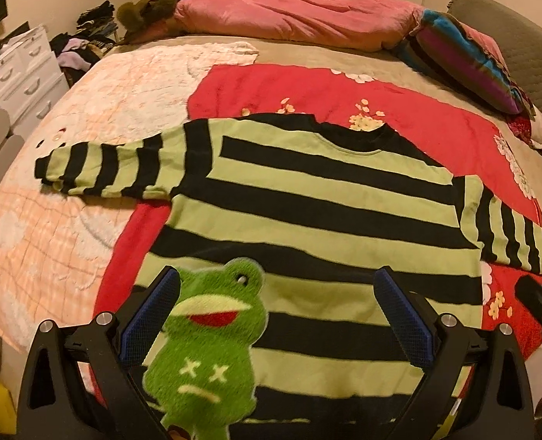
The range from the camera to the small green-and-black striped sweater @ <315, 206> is 303 millimeters.
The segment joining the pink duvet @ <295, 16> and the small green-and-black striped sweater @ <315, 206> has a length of 710 millimeters.
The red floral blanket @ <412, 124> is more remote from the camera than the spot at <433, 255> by 150 millimeters.
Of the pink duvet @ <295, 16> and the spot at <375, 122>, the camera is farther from the pink duvet @ <295, 16>.
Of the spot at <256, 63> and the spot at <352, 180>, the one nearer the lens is the spot at <352, 180>.
